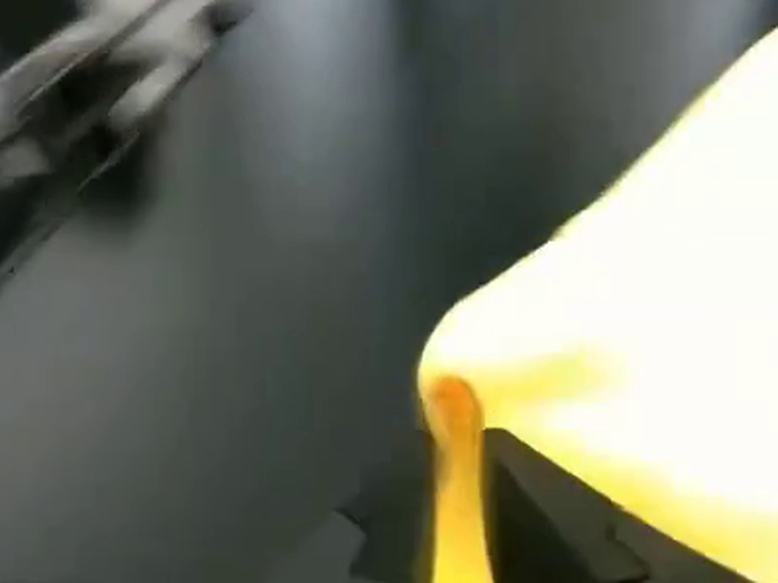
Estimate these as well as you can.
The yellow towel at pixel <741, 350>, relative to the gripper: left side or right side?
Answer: right
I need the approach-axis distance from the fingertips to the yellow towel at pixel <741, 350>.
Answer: 3.0 in
